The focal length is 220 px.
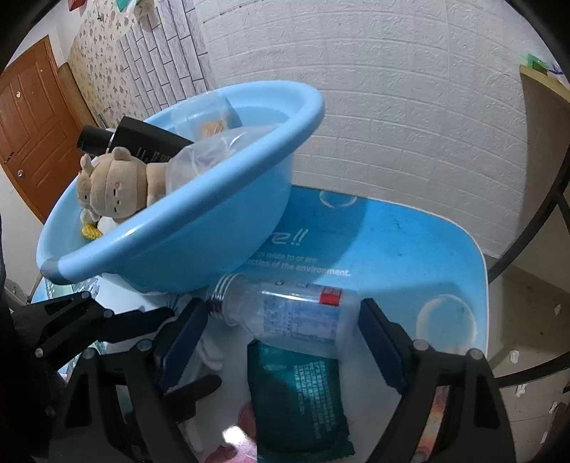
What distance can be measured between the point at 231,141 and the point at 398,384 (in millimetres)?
137

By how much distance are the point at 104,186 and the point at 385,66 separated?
56.9 cm

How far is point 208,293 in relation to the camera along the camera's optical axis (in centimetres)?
11.6

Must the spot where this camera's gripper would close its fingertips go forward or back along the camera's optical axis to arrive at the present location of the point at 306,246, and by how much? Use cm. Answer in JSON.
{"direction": "forward", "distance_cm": 3.3}

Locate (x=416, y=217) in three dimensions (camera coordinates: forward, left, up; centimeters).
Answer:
(16.1, -11.4, 2.0)

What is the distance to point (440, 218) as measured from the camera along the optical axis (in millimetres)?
155

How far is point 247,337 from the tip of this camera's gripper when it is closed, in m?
0.033

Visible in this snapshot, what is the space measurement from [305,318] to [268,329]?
21mm

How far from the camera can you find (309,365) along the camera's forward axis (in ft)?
0.335

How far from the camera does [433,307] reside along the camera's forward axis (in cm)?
11.3

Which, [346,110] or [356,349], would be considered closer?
[356,349]

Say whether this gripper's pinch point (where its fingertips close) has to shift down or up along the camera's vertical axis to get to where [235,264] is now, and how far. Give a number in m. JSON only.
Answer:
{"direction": "up", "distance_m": 0.021}

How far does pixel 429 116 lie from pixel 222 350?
0.608 meters

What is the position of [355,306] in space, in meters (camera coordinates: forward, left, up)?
(0.102, -0.036, -0.033)

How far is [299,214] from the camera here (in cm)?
18.4

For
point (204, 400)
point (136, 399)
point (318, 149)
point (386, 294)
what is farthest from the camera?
point (318, 149)

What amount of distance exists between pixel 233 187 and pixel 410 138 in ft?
1.931

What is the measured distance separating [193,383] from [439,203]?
2.410ft

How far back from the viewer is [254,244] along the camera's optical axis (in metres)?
0.138

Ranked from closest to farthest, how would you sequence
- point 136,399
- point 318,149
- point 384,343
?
point 136,399
point 384,343
point 318,149

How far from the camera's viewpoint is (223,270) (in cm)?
13.3

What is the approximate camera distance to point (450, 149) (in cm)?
40.9

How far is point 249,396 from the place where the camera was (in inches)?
3.96

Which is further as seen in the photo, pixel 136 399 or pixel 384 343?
pixel 384 343

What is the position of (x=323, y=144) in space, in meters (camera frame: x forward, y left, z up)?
(0.624, -0.128, 0.299)

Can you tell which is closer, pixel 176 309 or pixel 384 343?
pixel 384 343

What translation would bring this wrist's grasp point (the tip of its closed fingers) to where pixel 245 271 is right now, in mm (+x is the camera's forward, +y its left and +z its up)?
(28, 28, 14)
